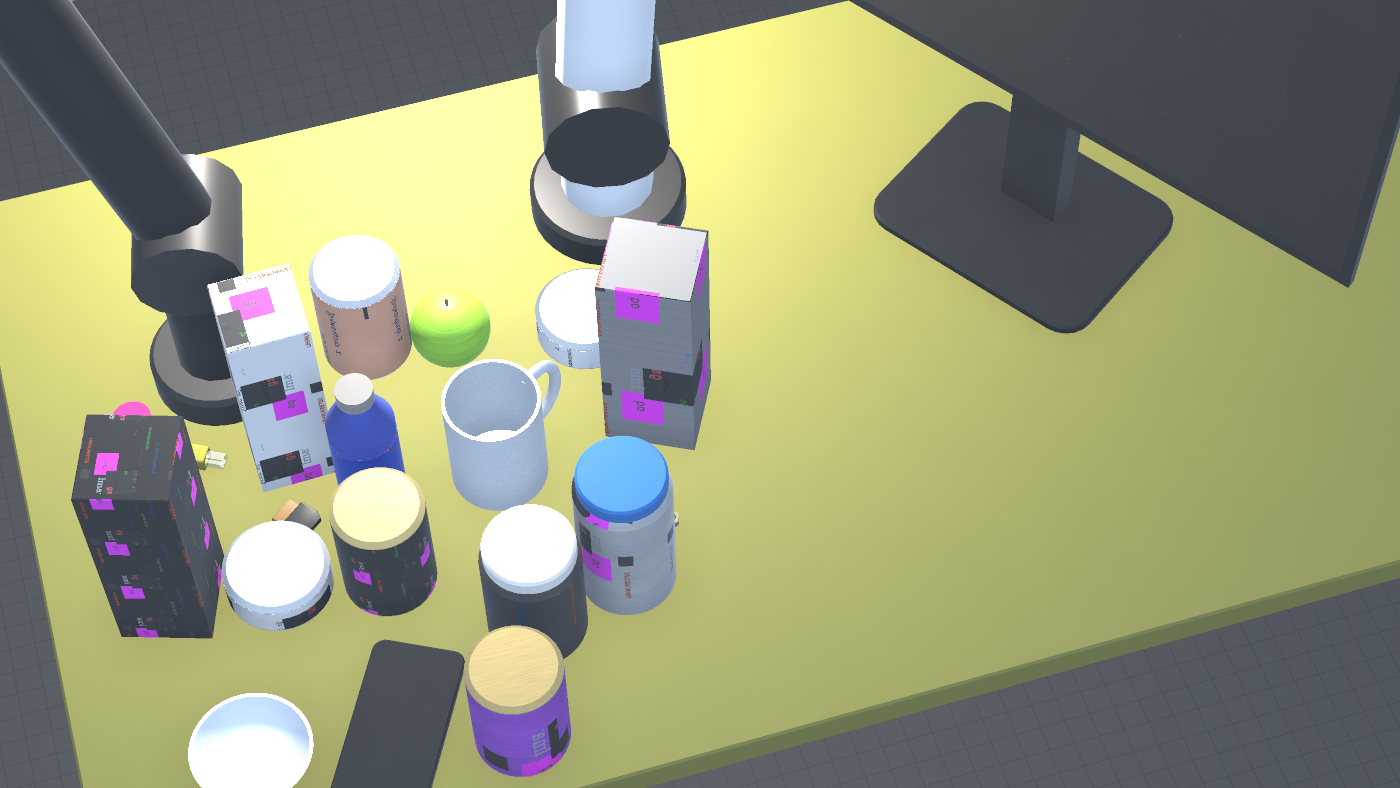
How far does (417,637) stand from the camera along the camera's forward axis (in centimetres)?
221.0

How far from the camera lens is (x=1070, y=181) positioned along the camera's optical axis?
2.399 meters

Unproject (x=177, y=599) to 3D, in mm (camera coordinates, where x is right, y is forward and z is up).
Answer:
(-401, 2161, -158)

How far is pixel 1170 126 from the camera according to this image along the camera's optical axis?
7.250 ft

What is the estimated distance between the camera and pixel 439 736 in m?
2.151

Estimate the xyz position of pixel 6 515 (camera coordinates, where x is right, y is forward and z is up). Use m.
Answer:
(-0.785, 3.189, -0.137)

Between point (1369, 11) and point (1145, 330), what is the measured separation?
17.95 inches

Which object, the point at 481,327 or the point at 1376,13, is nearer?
the point at 1376,13

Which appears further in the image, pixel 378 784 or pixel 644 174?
pixel 644 174

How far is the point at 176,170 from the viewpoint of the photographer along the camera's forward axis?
2.118 m

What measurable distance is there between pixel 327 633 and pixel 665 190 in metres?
0.491

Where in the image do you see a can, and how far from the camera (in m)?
[383, 541], 2.131 m

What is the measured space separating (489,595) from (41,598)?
115.4cm

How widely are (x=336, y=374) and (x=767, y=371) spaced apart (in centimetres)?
36.0

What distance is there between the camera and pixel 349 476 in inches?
85.40

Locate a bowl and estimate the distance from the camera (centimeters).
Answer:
[251, 744], 215.4 centimeters

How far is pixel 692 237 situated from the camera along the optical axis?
2.169 meters

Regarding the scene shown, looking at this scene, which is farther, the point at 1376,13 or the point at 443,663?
the point at 443,663

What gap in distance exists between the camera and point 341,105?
3523 millimetres
